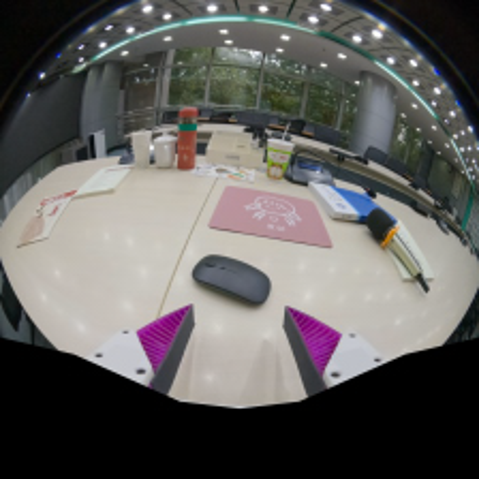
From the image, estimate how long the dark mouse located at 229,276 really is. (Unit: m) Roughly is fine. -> Approximately 0.11 metres.
